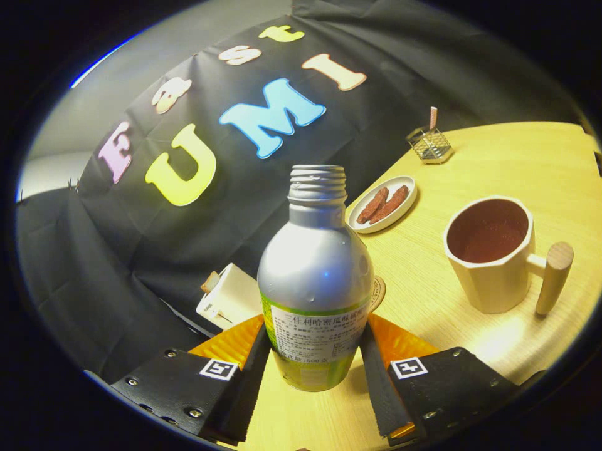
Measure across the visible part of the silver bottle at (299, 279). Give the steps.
Physical size ≈ 5.7 cm
Edges: (258, 287), (371, 266)
Apparent size = sqrt((371 - 258)^2 + (287 - 266)^2) = 115 px
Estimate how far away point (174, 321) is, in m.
0.67
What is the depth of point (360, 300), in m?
0.09
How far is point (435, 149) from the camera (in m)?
0.47
